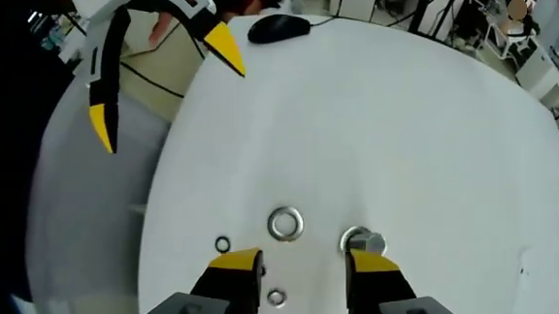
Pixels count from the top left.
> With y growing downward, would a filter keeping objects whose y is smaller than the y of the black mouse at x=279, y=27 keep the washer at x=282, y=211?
No.
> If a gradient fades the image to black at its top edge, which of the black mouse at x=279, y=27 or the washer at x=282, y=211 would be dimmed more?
The black mouse.
